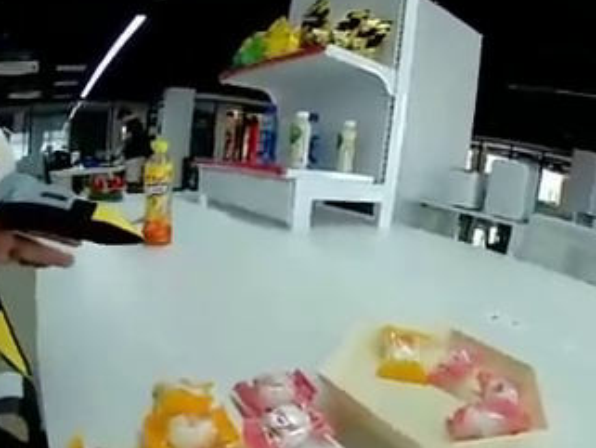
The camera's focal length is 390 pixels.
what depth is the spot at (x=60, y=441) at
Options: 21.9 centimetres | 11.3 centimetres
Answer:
21.9 centimetres
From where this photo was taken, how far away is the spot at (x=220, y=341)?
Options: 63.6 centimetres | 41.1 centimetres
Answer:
41.1 centimetres
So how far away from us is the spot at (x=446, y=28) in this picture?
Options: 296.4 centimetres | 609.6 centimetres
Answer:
296.4 centimetres
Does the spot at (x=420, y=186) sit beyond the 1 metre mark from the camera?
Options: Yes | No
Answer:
Yes
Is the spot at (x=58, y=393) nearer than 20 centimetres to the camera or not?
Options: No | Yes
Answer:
No
